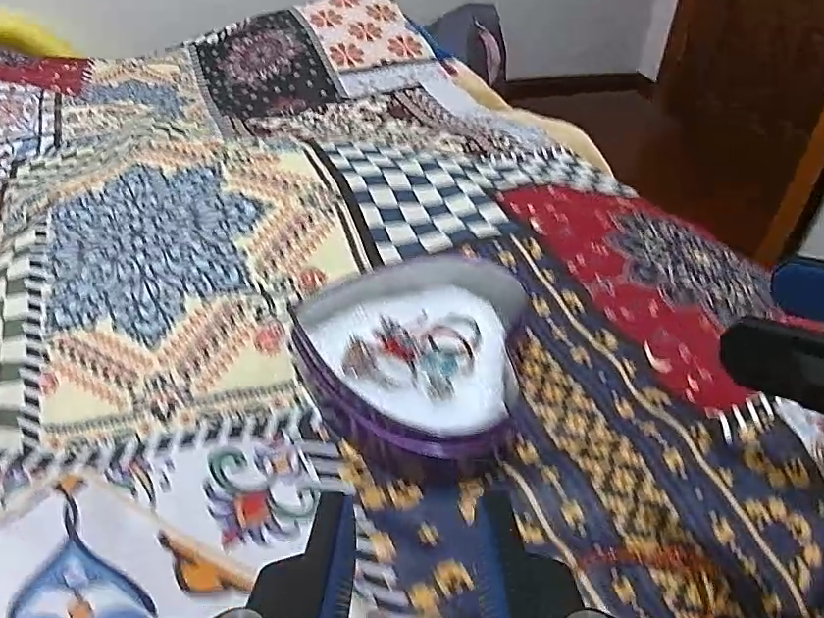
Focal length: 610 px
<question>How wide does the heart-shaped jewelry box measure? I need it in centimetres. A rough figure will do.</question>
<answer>8 centimetres</answer>
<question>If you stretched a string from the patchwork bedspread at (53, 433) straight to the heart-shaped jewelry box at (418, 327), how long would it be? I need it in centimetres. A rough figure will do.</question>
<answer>16 centimetres</answer>
